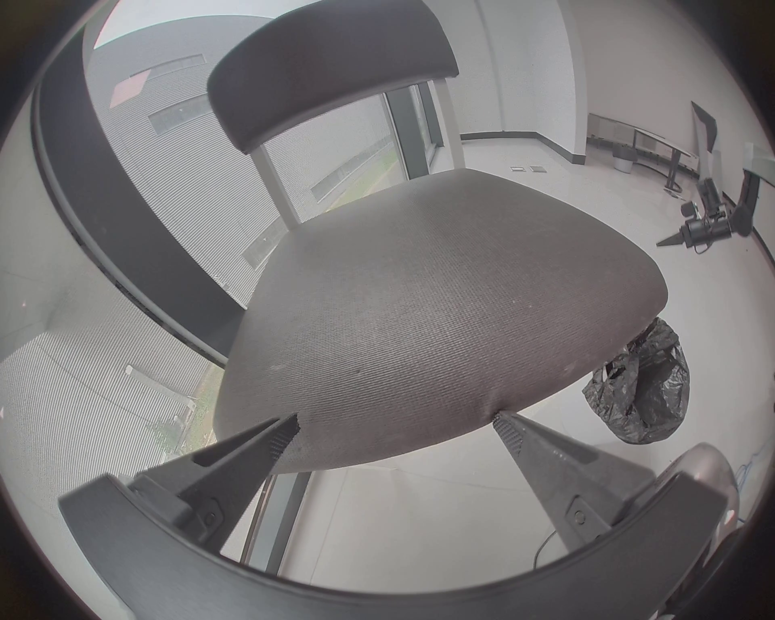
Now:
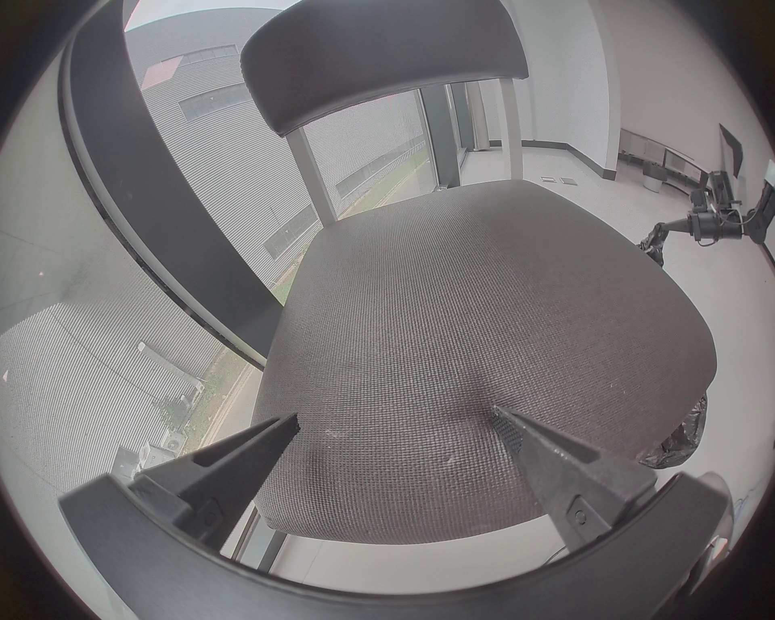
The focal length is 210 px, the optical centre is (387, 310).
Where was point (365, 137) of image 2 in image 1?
[332, 142]
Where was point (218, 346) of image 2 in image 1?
[205, 363]
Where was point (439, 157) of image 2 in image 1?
[409, 155]
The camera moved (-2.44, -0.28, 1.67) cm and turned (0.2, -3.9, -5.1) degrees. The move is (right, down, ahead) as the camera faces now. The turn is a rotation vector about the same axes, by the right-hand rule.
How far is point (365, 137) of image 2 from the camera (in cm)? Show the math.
Match in image 1: (332, 142)
Lens distortion: too large to triangulate
Depth ≈ 61.1 cm
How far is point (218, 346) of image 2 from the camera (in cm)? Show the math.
Match in image 1: (205, 363)
Lens distortion: too large to triangulate
Depth ≈ 31.0 cm
